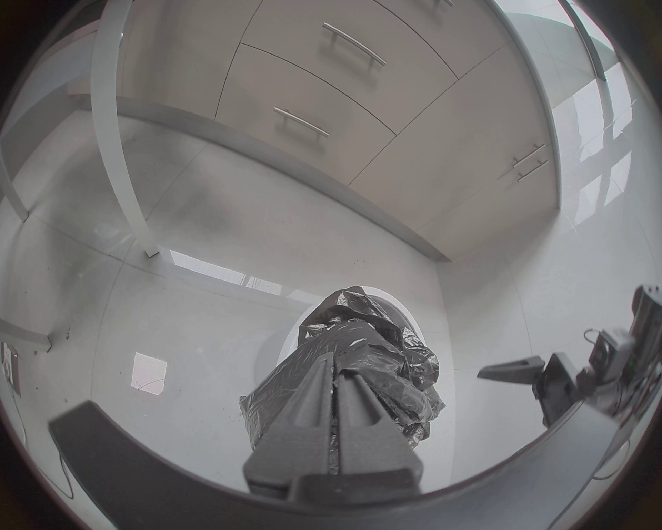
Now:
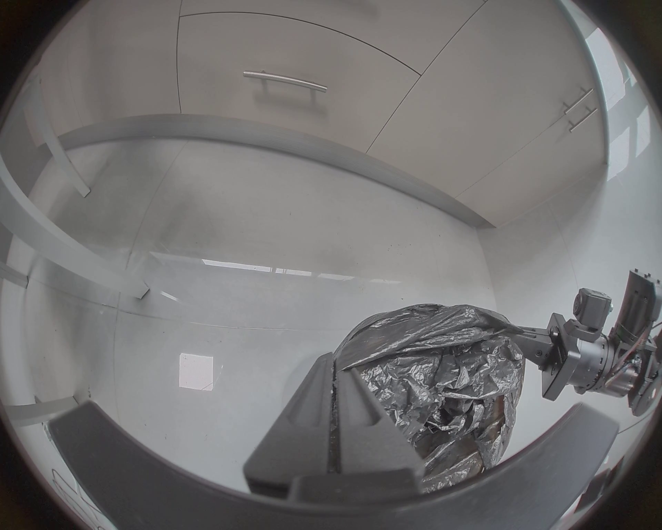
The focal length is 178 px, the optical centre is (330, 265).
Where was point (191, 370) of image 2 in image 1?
[182, 326]
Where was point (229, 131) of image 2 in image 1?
[245, 146]
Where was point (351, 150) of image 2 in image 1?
[337, 182]
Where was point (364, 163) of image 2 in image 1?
[345, 194]
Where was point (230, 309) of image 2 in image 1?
[225, 281]
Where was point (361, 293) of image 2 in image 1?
[329, 291]
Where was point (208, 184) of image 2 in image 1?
[222, 183]
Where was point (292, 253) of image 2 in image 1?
[280, 250]
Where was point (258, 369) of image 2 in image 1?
[240, 334]
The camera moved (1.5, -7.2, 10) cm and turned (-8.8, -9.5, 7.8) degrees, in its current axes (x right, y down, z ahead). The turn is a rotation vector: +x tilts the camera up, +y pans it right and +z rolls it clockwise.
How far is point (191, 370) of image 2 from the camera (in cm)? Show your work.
Same point in image 1: (182, 326)
Lens distortion: too large to triangulate
Depth by eye ≈ 22.2 cm
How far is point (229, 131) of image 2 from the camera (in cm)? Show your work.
Same point in image 1: (245, 146)
Lens distortion: too large to triangulate
Depth by eye ≈ 36.3 cm
